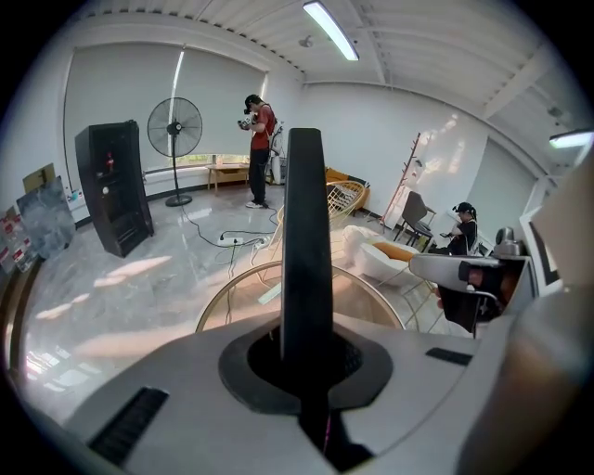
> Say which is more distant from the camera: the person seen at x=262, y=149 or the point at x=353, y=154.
point at x=353, y=154
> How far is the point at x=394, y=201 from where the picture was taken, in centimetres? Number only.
218.5
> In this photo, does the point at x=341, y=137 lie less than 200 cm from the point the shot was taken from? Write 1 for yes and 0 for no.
0
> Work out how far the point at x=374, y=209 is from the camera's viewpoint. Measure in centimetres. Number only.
265.1
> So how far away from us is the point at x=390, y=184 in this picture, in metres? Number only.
2.307
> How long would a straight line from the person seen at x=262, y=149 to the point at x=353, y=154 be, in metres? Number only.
1.994
